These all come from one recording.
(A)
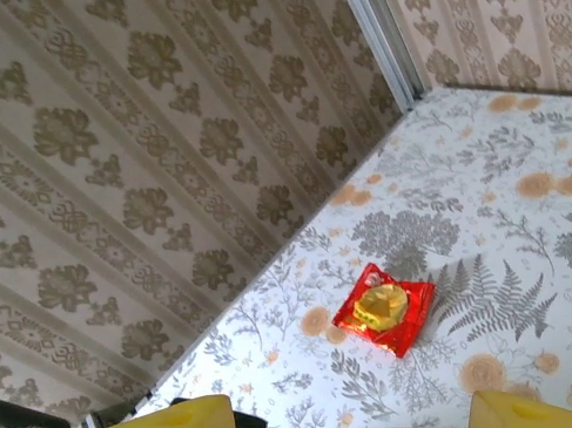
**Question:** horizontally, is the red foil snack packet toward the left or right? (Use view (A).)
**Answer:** Right

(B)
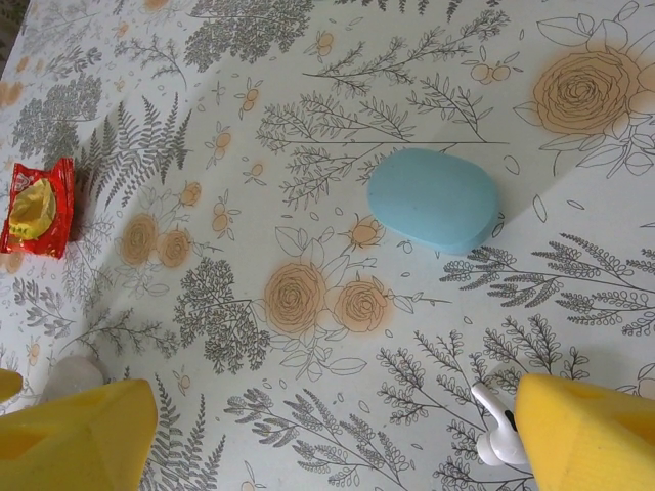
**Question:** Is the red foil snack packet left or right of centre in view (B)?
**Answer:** Left

